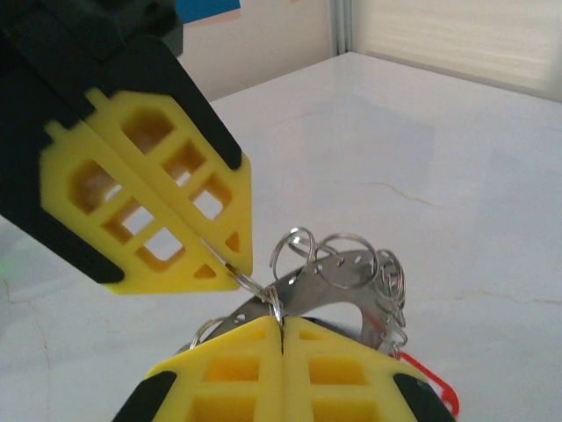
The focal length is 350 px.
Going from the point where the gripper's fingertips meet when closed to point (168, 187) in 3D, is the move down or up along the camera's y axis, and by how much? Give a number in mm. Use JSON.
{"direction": "up", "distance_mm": 40}

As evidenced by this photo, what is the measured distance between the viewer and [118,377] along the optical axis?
25.4 cm

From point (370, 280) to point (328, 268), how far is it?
19mm

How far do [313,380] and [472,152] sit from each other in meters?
0.41

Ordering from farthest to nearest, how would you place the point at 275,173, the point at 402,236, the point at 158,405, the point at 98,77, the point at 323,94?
the point at 323,94 > the point at 275,173 > the point at 402,236 > the point at 98,77 > the point at 158,405

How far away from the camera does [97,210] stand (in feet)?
0.27

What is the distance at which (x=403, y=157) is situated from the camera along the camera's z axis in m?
0.41

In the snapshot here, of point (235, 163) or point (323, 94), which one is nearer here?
point (235, 163)

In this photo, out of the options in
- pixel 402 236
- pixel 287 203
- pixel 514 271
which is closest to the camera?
pixel 514 271

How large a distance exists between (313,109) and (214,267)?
500mm

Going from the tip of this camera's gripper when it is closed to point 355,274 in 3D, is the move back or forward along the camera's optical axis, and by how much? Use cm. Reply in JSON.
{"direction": "forward", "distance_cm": 3.0}

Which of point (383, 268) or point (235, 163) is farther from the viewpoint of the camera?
point (383, 268)

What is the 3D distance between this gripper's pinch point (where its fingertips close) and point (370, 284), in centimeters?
4.7

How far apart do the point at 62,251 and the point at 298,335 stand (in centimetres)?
5.8

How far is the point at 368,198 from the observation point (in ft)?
1.21

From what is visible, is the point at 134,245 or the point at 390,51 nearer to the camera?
the point at 134,245

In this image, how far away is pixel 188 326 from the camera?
27.9cm

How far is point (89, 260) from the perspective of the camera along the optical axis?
0.268 feet

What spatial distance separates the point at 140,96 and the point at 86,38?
0.01m

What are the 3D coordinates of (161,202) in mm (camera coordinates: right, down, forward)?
(-30, -2, 87)

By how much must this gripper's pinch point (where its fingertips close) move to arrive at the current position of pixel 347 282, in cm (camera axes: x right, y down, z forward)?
(2.3, -0.8, 2.9)

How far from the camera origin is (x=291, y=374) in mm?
64

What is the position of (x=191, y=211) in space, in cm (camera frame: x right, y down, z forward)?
(-2.3, 0.0, 9.3)

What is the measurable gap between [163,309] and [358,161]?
0.28 m

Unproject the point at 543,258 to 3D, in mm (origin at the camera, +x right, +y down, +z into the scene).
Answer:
(213, 38, 276)

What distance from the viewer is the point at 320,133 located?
495mm

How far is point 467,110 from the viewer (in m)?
0.48
